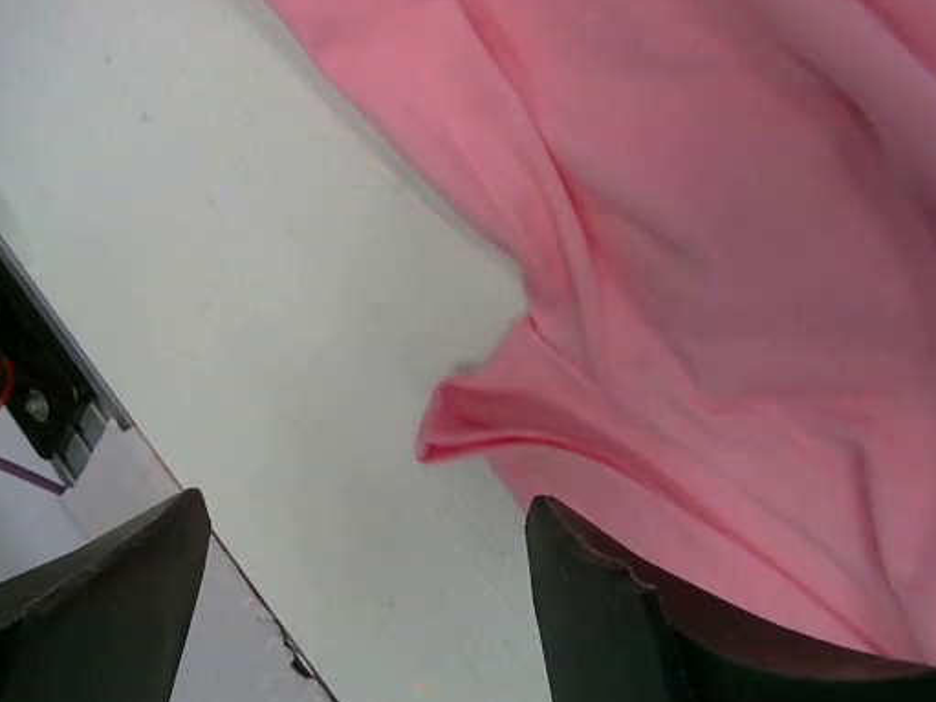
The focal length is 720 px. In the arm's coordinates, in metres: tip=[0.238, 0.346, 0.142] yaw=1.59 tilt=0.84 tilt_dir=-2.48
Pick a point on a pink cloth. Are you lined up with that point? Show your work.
Pink cloth: at (722, 171)
Going straight down, the gripper lands at: (575, 407)
Gap right in the image ≈ 0.040 m
Gap up in the image ≈ 0.076 m
Image right, in the arm's axes = (cos(yaw), sin(yaw)) = (cos(1.59), sin(1.59)) = (-0.019, 1.000)
Image up, in the arm's axes = (-sin(yaw), cos(yaw)) = (-1.000, -0.019)
Move = gap right × image right + gap up × image up = 0.040 × (-0.019, 1.000) + 0.076 × (-1.000, -0.019) = (-0.077, 0.039) m
Goal = tip + move = (0.238, 0.346) + (-0.077, 0.039) = (0.161, 0.385) m
Distance to move = √((-0.077)² + 0.039²) = 0.086 m
Lined up (within 0.02 m)? 0.086 ≥ 0.02, so no
